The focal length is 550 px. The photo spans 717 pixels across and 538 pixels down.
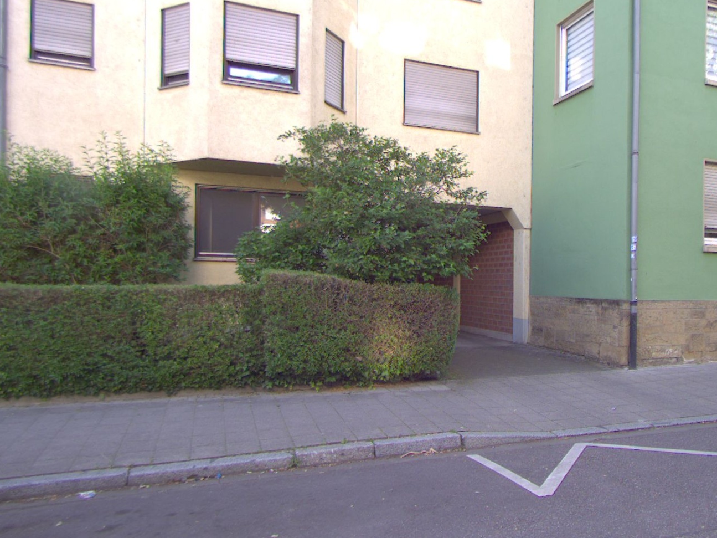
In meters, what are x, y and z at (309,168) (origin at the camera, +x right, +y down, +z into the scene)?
(-0.72, -1.46, 8.51)

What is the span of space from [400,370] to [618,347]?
411cm

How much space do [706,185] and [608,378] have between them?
4.40m

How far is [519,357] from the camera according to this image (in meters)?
9.49

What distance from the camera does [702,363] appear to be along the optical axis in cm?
872

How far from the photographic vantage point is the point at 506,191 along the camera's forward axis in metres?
11.6

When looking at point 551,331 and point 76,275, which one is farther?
point 551,331

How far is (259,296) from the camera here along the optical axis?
7.01 metres

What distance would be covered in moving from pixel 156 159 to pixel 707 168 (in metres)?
9.47

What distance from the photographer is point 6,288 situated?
21.4 feet

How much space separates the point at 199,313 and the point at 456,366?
4046 millimetres

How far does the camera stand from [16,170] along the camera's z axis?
8.08 meters

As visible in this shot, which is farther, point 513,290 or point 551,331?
point 513,290

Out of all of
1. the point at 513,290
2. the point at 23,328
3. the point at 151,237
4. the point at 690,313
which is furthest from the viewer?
the point at 513,290

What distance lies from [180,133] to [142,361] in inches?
159

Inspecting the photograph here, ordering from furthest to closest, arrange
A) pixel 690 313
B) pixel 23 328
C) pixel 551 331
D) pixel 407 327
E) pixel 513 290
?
pixel 513 290 > pixel 551 331 > pixel 690 313 > pixel 407 327 > pixel 23 328

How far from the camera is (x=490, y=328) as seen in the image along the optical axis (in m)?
13.0

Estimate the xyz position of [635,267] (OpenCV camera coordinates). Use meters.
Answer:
(4.81, -0.02, 8.95)

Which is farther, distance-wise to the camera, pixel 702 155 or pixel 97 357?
pixel 702 155

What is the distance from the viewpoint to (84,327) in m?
6.71

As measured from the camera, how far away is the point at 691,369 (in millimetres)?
8363

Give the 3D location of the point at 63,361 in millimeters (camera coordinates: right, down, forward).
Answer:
(-3296, 1014, 6676)

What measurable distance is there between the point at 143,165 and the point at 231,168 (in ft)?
6.05
